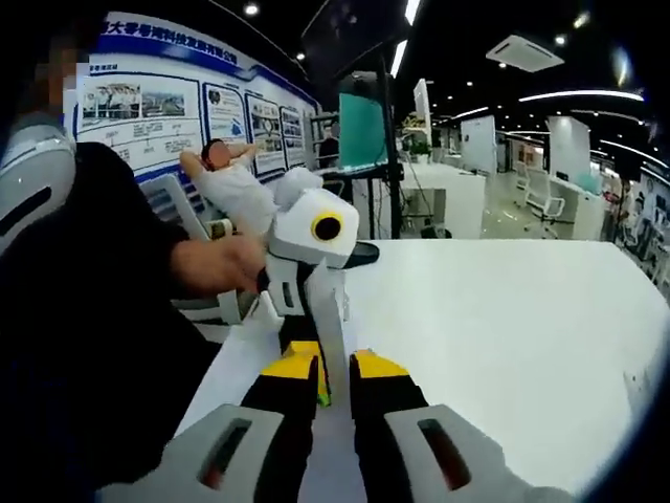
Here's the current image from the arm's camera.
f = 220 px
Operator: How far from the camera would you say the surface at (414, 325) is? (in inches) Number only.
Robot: 10.1
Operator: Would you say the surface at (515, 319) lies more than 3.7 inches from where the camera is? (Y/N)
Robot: Y.
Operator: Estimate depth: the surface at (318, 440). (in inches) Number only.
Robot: 5.5
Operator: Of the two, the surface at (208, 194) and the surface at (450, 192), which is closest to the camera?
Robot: surface at (208, 194)
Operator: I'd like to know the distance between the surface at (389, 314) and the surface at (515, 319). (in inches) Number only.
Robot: 7.4
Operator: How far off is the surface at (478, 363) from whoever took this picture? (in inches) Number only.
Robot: 7.2
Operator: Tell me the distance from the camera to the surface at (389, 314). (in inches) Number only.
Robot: 11.0
